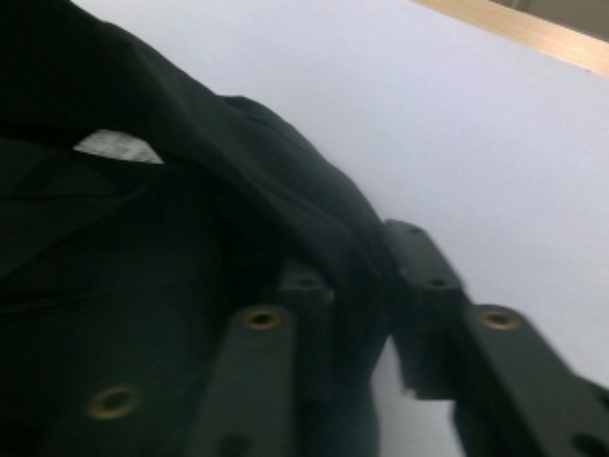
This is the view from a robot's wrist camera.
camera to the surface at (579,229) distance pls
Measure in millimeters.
Approximately 199 mm
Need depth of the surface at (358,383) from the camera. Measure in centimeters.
Approximately 13 cm
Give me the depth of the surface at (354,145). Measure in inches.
Approximately 9 in
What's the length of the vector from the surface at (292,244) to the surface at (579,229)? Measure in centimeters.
Approximately 16 cm
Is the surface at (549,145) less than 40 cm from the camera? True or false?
True
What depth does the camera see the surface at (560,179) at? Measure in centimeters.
Approximately 22 cm
